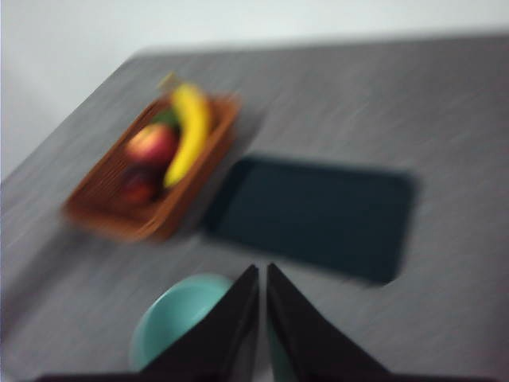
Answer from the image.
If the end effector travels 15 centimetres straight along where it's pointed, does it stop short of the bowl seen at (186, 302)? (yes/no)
Yes.
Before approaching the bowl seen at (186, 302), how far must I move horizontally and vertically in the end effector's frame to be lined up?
Left by 8.4 centimetres; down by 19.4 centimetres.
